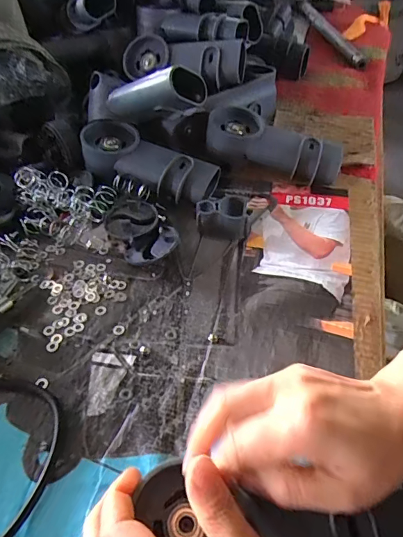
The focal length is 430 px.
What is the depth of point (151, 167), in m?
0.463
